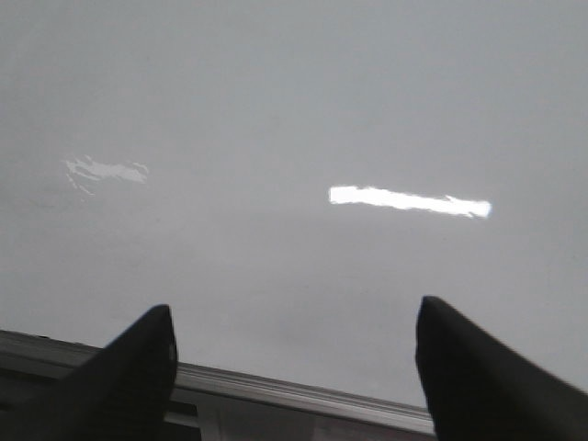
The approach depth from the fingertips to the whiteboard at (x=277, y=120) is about 0.26 m.
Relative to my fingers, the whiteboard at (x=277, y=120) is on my left.
